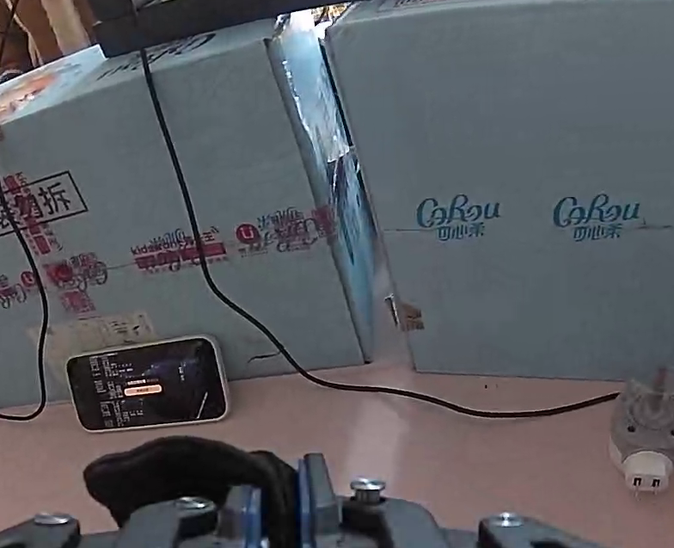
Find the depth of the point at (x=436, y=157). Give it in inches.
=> Around 14.9 in
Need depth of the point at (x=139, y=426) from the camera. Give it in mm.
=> Around 528 mm
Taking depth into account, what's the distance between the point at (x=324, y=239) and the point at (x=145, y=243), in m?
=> Around 0.136 m
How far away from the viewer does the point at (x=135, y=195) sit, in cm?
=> Around 44.2 cm
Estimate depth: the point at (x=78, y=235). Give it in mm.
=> Around 466 mm
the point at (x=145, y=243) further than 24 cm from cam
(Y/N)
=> Y
